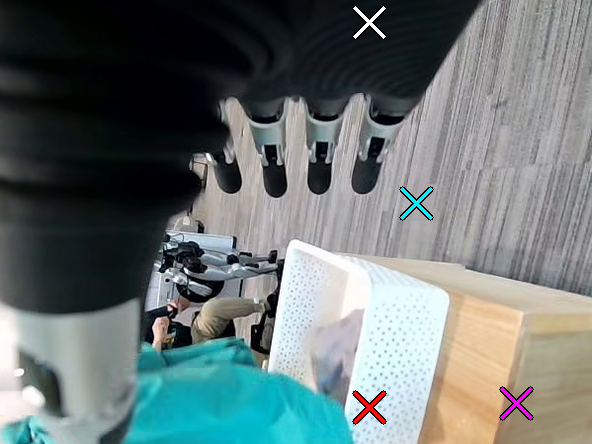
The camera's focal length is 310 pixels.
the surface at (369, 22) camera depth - 8 centimeters.
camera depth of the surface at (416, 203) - 102 centimeters.
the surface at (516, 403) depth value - 32 centimeters.
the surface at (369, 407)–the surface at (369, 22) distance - 35 centimeters.
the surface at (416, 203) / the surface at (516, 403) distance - 75 centimeters.
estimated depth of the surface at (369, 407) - 32 centimeters.
